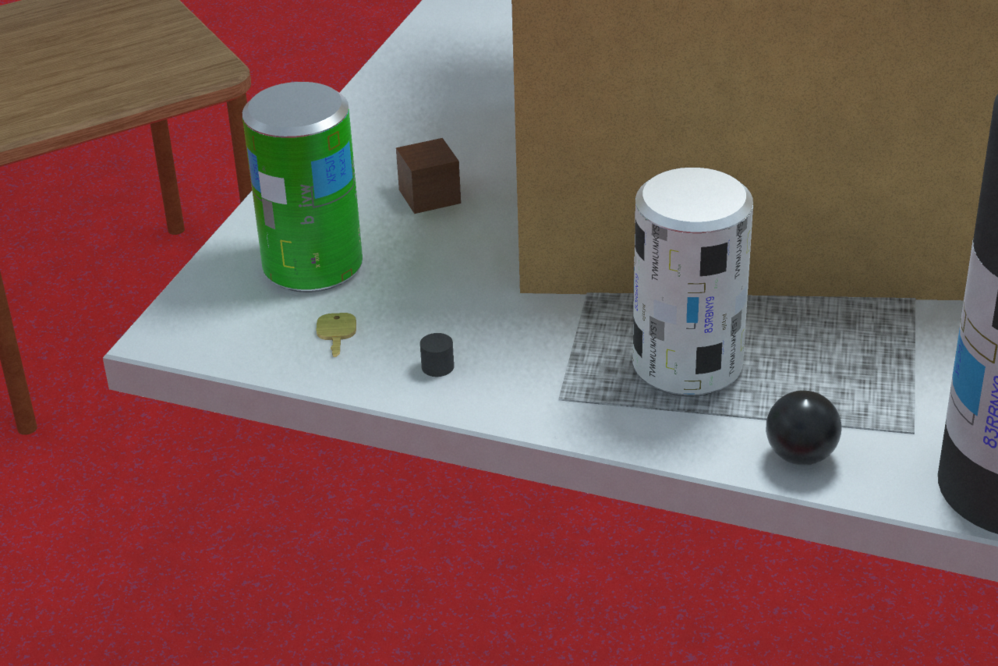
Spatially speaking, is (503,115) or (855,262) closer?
(855,262)

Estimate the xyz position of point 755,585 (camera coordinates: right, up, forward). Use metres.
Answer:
(0.326, -0.320, 2.254)

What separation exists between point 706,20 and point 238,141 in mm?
1540

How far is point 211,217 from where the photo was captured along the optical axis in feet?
9.842

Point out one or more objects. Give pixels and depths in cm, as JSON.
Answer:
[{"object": "cap", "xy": [437, 354], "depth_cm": 106.1}, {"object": "key", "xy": [336, 329], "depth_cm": 110.9}]

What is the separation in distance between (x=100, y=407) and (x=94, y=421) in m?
0.033

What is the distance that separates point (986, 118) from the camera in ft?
3.418

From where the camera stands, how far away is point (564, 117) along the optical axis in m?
1.062

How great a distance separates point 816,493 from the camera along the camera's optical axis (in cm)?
97.6

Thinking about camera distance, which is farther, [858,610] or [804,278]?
[858,610]

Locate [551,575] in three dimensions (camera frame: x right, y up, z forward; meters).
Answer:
(0.068, -0.312, 2.279)

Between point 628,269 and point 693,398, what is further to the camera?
point 628,269

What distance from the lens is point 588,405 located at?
104.5cm

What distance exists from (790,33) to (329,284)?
33.4 centimetres

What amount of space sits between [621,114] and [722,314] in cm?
14.0

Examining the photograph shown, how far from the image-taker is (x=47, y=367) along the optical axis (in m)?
2.672

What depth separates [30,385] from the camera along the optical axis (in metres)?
2.638

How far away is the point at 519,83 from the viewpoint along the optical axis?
1.051 meters
